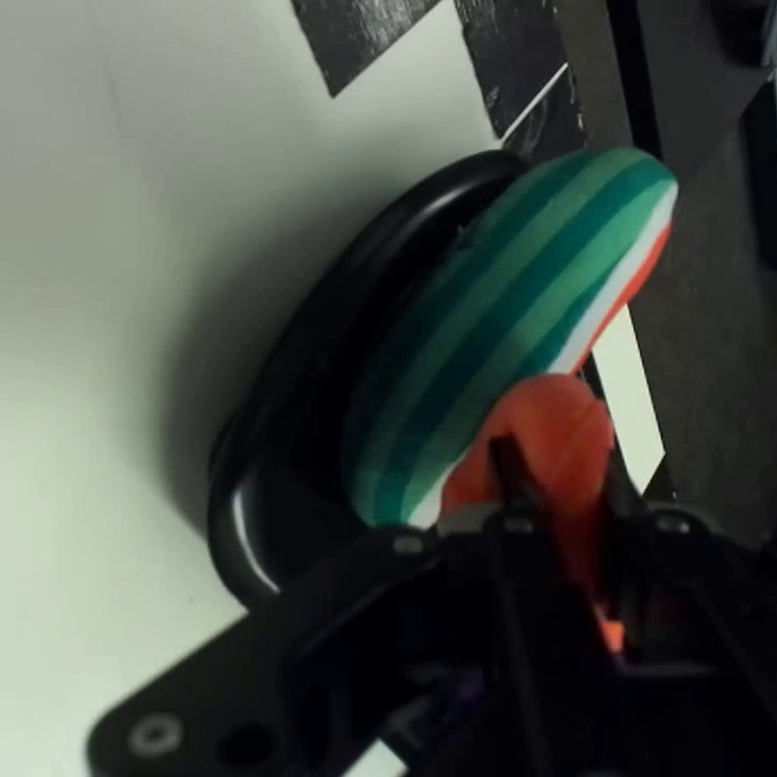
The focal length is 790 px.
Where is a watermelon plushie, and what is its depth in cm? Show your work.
Location: (492, 314)
Opposite edges: (352, 502), (641, 151)
Size in pixels = sqrt((641 - 352)^2 + (502 - 151)^2) = 455 px
Actual size: about 12.1 cm
Distance = focal length * actual size / size in pixels = 790 * 12.1 / 455 = 21.0 cm
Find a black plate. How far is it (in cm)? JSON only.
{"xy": [299, 501], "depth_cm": 22.0}
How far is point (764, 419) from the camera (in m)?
3.454
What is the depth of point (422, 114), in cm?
24.3
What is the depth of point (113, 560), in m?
0.197
